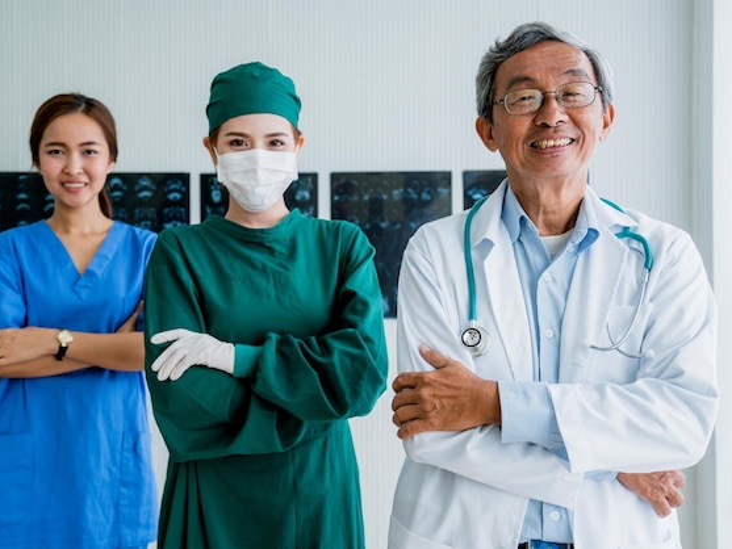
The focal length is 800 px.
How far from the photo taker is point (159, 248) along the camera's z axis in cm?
175

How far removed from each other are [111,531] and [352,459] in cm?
75

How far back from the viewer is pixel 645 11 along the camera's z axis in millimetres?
3128

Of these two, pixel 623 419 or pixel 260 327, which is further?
pixel 260 327

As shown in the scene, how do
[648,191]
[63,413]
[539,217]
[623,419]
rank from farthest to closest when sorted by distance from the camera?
[648,191], [63,413], [539,217], [623,419]

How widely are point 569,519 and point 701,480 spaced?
1.89 metres

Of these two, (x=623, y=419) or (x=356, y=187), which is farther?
(x=356, y=187)

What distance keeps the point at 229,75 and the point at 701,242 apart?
1.96 metres

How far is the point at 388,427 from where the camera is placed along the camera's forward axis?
317cm

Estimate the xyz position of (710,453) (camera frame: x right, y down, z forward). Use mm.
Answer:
(1213, 632, 2798)

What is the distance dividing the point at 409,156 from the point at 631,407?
6.79 ft

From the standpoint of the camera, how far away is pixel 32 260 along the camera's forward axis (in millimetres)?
2184

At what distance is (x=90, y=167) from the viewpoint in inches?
87.5

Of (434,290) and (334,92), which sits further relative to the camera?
(334,92)

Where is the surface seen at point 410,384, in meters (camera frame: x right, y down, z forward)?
(0.08, 0.19, 1.37)

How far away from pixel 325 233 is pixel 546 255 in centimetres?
54

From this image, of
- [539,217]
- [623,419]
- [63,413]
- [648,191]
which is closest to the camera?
[623,419]

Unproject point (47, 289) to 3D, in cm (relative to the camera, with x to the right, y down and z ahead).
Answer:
(-86, 4, 215)

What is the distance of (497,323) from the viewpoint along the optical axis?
1380 millimetres

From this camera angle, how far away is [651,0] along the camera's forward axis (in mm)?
3130

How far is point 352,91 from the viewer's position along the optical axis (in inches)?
126

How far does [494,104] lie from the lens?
4.93ft

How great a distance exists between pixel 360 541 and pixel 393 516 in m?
0.30
